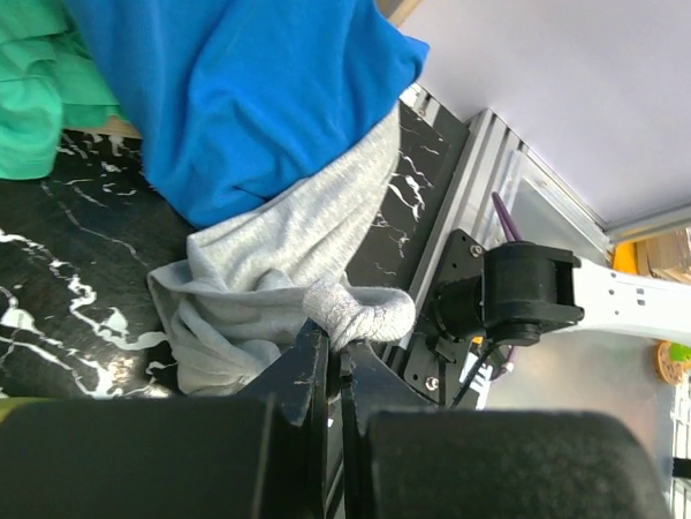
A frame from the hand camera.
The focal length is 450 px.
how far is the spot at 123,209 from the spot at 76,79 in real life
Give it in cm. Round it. 10 centimeters
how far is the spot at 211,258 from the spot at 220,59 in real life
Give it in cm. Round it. 15 centimeters
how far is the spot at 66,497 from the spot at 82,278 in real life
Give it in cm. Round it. 35 centimeters
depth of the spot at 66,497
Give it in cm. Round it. 3 centimeters
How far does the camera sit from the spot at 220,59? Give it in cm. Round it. 32 centimeters
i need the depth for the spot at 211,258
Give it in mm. 360 millimeters
